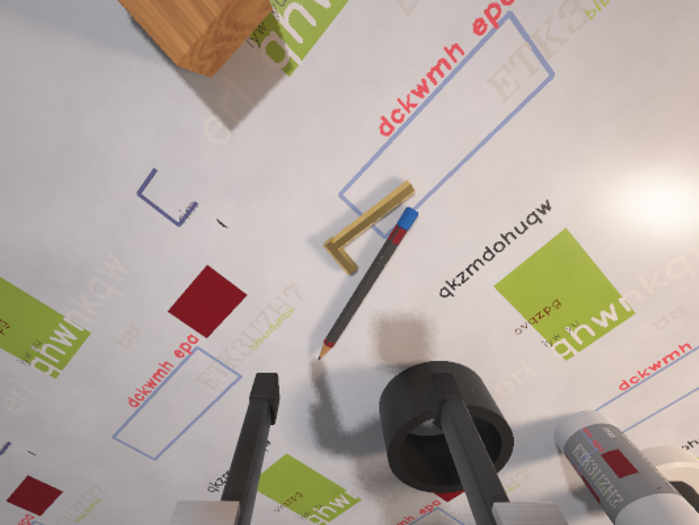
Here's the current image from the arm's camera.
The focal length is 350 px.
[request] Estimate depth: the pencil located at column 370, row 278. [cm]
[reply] Approximately 24.8 cm
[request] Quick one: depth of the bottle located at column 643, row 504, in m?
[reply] Approximately 0.246 m
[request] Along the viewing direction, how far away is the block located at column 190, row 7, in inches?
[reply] Approximately 5.8 in
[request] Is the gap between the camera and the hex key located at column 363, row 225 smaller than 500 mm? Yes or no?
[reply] Yes
